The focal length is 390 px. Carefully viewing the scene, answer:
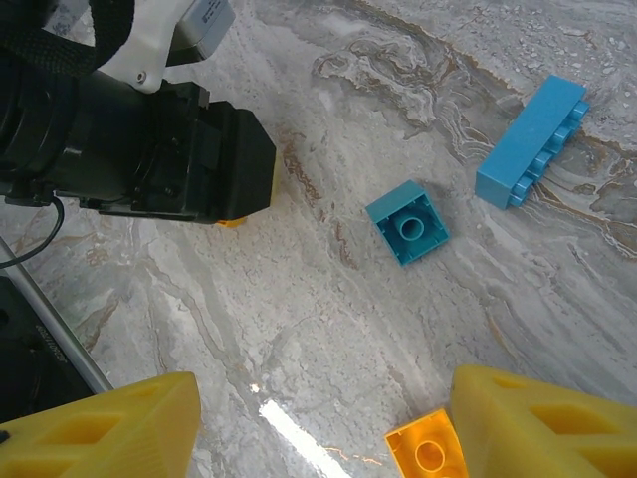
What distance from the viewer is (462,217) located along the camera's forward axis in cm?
22.2

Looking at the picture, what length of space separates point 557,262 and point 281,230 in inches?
6.35

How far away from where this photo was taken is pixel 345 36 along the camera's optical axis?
0.942 ft

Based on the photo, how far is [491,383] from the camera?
78 millimetres

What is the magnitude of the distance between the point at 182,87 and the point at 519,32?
20.9cm

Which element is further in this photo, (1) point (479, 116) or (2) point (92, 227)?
(2) point (92, 227)

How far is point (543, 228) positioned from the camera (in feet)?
0.68

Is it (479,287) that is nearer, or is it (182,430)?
(182,430)

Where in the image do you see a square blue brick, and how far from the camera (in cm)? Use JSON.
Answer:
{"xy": [407, 220], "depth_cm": 20.8}

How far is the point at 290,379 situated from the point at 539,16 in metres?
0.27

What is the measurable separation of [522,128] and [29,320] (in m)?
0.36

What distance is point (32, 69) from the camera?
131 millimetres

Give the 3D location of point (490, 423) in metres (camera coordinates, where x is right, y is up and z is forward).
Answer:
(0.032, -0.035, 0.073)

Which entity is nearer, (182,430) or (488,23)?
(182,430)

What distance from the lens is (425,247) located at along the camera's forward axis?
0.21 m

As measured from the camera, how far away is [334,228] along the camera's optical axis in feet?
0.81

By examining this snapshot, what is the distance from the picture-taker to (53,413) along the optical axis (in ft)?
0.23

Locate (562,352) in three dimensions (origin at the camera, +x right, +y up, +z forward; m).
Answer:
(0.119, -0.055, 0.188)
